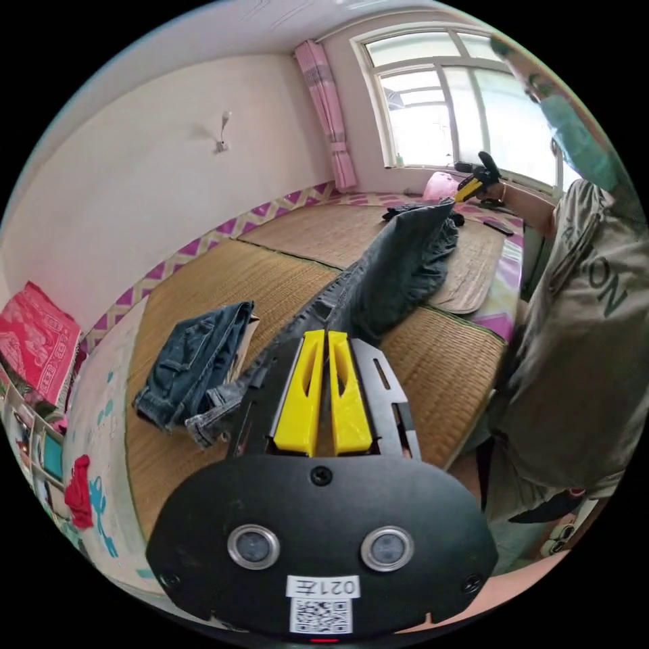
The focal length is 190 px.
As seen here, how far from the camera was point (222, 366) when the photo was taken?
1.765 ft

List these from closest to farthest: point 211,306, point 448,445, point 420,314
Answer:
1. point 448,445
2. point 420,314
3. point 211,306

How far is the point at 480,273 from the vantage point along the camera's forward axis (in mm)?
677

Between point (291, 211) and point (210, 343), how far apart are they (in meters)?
2.587

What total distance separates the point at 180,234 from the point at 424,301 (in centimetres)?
263.5

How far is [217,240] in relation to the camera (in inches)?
82.16

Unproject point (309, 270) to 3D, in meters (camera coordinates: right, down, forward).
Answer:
(-0.091, -0.298, 0.937)

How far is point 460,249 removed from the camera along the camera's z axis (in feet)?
2.767

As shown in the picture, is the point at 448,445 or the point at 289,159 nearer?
the point at 448,445

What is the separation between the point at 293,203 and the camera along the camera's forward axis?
2537 mm

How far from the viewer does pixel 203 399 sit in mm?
442

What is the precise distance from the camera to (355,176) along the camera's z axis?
2418 mm

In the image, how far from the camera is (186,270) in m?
1.703

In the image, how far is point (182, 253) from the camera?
1.853 metres

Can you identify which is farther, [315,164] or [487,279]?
[315,164]

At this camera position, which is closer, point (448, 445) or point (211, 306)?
point (448, 445)

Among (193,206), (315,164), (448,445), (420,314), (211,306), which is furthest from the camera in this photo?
(315,164)

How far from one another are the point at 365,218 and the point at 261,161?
189.8 centimetres

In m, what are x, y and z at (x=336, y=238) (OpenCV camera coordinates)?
(0.058, -0.618, 1.218)

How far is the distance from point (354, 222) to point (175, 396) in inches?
63.41

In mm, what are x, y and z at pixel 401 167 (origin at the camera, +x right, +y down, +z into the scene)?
(1010, -2204, 1930)

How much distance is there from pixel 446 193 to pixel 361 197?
1317 mm

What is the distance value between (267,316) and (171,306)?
3.233 feet
